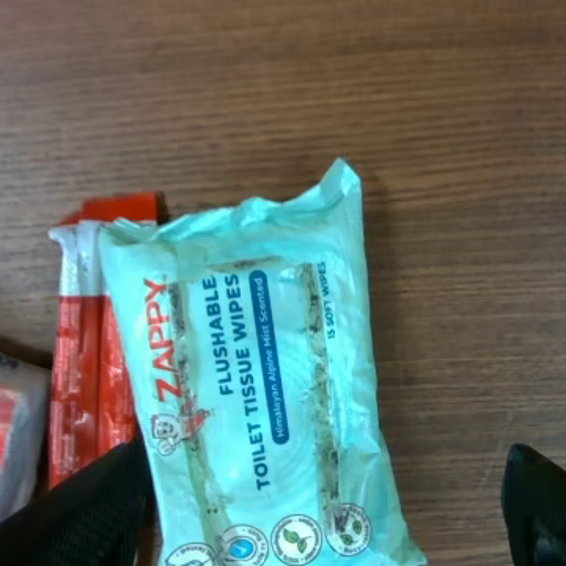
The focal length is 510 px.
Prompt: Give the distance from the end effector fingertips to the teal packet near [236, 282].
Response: 5.9 centimeters

